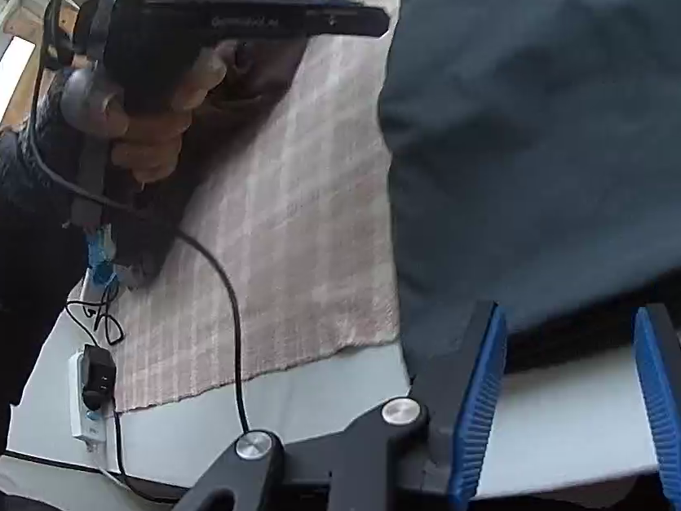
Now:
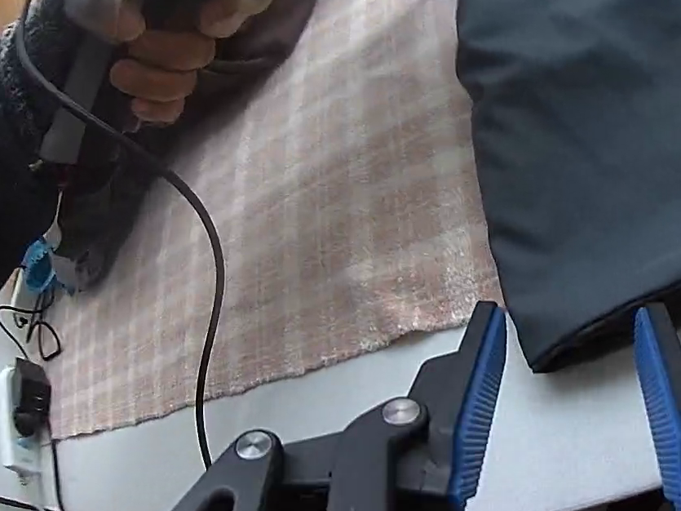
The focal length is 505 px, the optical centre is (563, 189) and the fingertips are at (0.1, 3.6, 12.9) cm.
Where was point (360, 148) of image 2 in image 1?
[327, 186]
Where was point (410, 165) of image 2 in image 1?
[356, 206]
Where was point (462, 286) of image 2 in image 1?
[383, 312]
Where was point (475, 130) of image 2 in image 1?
[387, 187]
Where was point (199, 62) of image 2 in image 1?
[180, 130]
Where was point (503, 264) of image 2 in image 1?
[402, 301]
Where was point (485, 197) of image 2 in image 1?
[394, 242]
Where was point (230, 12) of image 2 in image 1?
[194, 89]
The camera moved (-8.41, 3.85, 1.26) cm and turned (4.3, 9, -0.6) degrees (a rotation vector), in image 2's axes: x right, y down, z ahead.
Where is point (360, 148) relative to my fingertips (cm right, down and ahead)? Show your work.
Same point in image 1: (327, 186)
Lens distortion: too large to triangulate
Depth by eye ≈ 25.6 cm
Right of the camera ≈ -11.0 cm
Down from the camera ≈ -2.2 cm
From the fingertips = (right, down, depth) - fingertips = (-11.0, -2.2, 25.6) - (0.1, 3.6, 12.9) = (-11.1, -5.8, 12.7) cm
Between the fingers? no
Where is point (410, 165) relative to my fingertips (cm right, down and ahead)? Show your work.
Same point in image 1: (356, 206)
Lens distortion: small
With the camera's turn undone = (356, 206) rotated by (-4.3, -9, 0.6) degrees = (254, 244)
Disparity in x = 254 - 410 = -156 px
Pixels from centre = 254 - 563 = -309 px
Depth = (focal length × move right - pixels from centre × move ahead) / disparity = (505 × (-8.41) - (-309) × 1.26) / (-156) = (-4247.05 - (-389.34)) / (-156) = -3857.71 / (-156) = 24.7 cm
Right of the camera ≈ -7.7 cm
Down from the camera ≈ -1.2 cm
From the fingertips = (right, down, depth) - fingertips = (-7.7, -1.2, 24.7) - (0.1, 3.6, 12.9) = (-7.8, -4.8, 11.8) cm
Between the fingers? no
